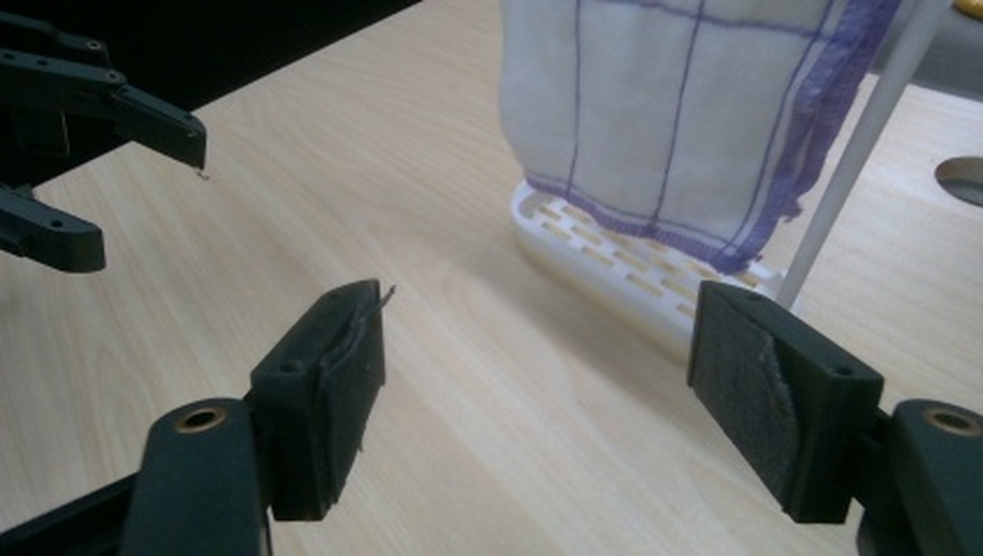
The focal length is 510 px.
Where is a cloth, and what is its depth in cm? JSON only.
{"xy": [678, 98], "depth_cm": 17.1}
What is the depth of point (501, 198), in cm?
34.9
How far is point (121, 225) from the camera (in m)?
0.388
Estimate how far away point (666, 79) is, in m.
0.170
